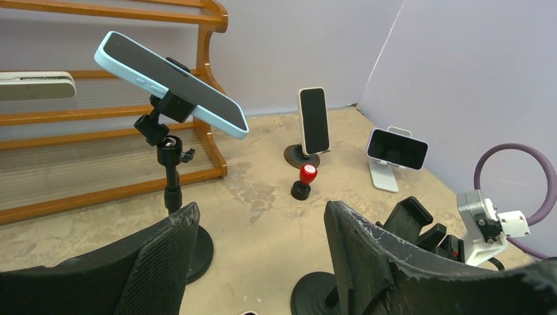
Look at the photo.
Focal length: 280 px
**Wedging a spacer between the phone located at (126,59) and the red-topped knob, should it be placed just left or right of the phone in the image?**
right

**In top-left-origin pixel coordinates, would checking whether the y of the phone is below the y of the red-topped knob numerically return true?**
yes

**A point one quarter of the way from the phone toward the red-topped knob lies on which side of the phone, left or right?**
right

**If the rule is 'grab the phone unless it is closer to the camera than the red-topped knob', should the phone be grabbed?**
no

